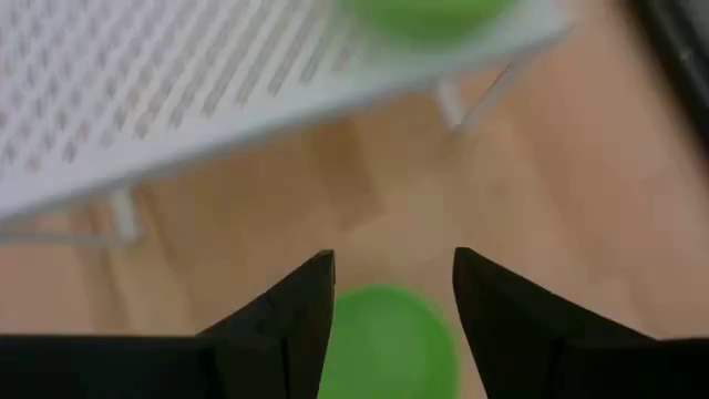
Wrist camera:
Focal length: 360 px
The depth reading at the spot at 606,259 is 0.31 m.
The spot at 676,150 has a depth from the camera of 0.33 m.
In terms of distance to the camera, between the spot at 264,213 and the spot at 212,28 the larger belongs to the spot at 264,213.
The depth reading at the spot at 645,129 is 0.33 m.
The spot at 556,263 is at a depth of 0.31 m.
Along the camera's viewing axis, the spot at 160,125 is 0.17 m out.
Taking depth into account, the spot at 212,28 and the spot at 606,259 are 0.35 m apart.
